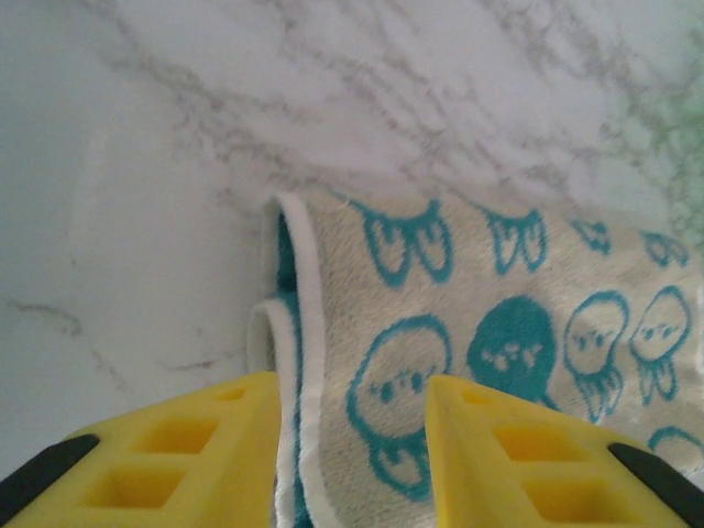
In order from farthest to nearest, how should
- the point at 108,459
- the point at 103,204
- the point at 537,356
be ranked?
the point at 537,356, the point at 103,204, the point at 108,459

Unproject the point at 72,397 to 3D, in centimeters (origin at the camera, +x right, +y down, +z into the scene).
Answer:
(-7.6, 3.7, 11.6)

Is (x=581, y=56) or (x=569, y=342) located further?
(x=581, y=56)

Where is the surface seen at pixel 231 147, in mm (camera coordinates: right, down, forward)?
(-40, -38, 144)

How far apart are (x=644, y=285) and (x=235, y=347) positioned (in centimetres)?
20.7

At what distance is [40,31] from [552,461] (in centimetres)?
15.9

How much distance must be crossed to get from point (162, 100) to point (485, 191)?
5.70 inches

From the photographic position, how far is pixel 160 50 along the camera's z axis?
13.4 centimetres

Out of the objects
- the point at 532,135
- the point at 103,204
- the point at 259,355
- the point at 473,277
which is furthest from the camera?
the point at 532,135

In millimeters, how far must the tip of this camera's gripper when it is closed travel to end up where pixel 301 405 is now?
39

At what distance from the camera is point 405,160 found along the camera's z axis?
0.597ft

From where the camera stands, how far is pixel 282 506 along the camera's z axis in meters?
0.131

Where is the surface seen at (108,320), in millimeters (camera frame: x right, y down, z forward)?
(-69, 17, 122)

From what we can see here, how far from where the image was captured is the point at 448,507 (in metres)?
0.076

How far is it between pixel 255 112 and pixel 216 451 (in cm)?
11.8

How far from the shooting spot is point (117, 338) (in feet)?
0.403

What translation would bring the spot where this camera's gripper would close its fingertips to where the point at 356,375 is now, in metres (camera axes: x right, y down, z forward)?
(0.001, 0.006, 0.041)

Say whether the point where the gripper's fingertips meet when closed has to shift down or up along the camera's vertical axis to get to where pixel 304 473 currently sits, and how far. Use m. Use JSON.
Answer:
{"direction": "down", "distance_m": 0.034}

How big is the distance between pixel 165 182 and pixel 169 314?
1.60 inches

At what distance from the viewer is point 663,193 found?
303 millimetres

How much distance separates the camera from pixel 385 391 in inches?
5.74

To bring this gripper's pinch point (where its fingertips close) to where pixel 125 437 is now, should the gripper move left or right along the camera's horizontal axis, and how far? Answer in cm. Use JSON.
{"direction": "left", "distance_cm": 3.5}

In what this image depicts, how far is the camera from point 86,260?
12.0cm

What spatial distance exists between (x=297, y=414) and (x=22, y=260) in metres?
0.086

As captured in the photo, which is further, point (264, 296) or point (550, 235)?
point (550, 235)

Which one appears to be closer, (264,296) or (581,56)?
(264,296)

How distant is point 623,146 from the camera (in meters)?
0.277
